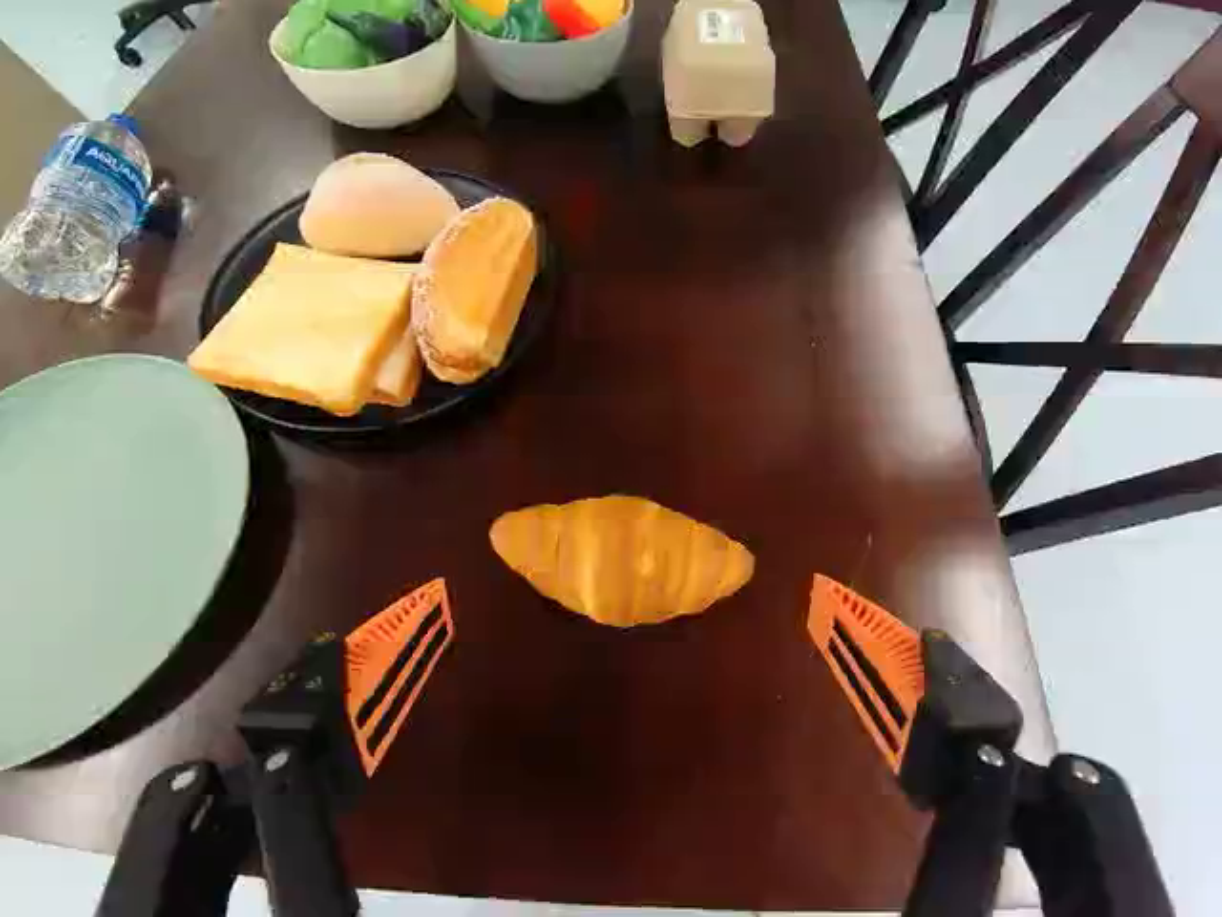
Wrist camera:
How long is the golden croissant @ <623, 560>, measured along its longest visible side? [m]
0.12
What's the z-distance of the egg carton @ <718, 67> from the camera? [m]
0.38
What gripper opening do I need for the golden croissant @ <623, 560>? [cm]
7
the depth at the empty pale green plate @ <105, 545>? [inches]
10
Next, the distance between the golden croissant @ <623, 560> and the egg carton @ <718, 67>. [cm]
42
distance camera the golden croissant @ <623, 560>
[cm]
23
